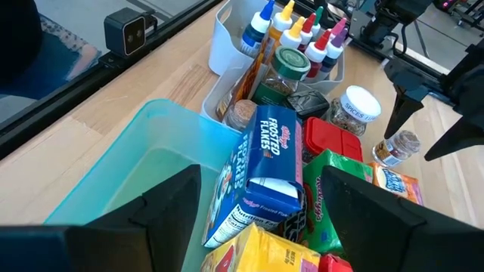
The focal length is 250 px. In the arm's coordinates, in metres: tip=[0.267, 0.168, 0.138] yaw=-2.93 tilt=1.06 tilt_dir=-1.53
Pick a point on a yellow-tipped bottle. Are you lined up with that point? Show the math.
Yellow-tipped bottle: pixel (281, 20)
Spot straight below the gripper: (201, 255)
Gap right in the image: about 0.061 m
Gap up in the image: about 0.280 m
Image right, in the arm's axes = (cos(yaw), sin(yaw)) = (cos(-2.93), sin(-2.93)) = (-0.978, -0.210)
Image up, in the arm's axes = (-sin(yaw), cos(yaw)) = (0.210, -0.978)
Move = gap right * image right + gap up * image up = 0.061 * (-0.978, -0.210) + 0.280 * (0.210, -0.978) = (-0.001, -0.287) m
Target = tip + move = (0.267, 0.168) + (-0.001, -0.287) = (0.266, -0.119) m
Length of the move = sqrt((-0.001)^2 + (-0.287)^2) = 0.287 m
Lined up (within 0.02 m)? 0.287 >= 0.02, so no
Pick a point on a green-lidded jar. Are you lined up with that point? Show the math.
Green-lidded jar: pixel (290, 66)
Spot straight below the gripper: (201, 255)
Gap right in the image: about 0.057 m
Gap up in the image: about 0.167 m
Image right, in the arm's axes = (cos(yaw), sin(yaw)) = (cos(-2.93), sin(-2.93)) = (-0.978, -0.210)
Image up, in the arm's axes = (-sin(yaw), cos(yaw)) = (0.210, -0.978)
Move = gap right * image right + gap up * image up = 0.057 * (-0.978, -0.210) + 0.167 * (0.210, -0.978) = (-0.021, -0.175) m
Target = tip + move = (0.267, 0.168) + (-0.021, -0.175) = (0.246, -0.007) m
Length of the move = sqrt((-0.021)^2 + (-0.175)^2) = 0.176 m
Lined up (within 0.02 m)? 0.176 >= 0.02, so no
